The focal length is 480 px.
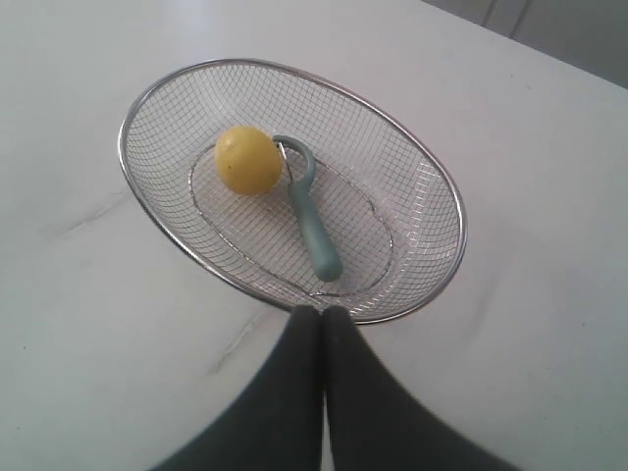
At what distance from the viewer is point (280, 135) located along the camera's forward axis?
50.1 cm

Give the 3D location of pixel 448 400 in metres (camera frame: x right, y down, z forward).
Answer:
(0.104, 0.145, 0.376)

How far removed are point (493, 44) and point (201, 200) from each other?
17.26 inches

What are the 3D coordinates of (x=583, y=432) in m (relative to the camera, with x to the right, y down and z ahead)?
(0.205, 0.166, 0.370)

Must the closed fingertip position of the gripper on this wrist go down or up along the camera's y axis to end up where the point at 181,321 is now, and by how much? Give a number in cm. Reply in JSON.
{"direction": "down", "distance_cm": 5.4}

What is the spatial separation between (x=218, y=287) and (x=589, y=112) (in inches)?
18.67

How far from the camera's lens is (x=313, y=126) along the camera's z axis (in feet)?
1.659

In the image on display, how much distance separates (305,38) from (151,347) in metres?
0.416

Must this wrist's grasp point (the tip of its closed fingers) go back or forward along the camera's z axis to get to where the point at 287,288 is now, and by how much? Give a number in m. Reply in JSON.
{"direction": "forward", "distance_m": 0.292}

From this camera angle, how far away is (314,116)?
0.504m

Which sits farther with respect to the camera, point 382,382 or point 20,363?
point 20,363

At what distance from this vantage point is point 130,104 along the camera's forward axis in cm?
52.2

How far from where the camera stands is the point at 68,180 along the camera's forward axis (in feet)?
1.511

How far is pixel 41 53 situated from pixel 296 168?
0.329 meters

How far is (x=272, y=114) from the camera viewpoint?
1.683ft

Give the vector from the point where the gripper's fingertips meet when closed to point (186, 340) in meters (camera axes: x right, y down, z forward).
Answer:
(-0.102, 0.067, 0.264)

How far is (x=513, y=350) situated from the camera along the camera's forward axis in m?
0.402

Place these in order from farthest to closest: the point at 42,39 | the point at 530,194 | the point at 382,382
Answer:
the point at 42,39
the point at 530,194
the point at 382,382

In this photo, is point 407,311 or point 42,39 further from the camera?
point 42,39

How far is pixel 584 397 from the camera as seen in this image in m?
0.385

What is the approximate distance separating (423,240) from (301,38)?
0.327 metres

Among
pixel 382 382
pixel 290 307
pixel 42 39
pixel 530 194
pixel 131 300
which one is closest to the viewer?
pixel 382 382

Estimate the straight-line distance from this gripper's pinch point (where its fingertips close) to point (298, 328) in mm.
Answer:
19

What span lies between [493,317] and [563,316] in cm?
6.3

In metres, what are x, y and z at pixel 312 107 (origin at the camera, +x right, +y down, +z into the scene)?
(-0.001, -0.110, 0.502)

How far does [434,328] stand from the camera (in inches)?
16.03

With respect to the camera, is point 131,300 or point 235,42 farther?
point 235,42
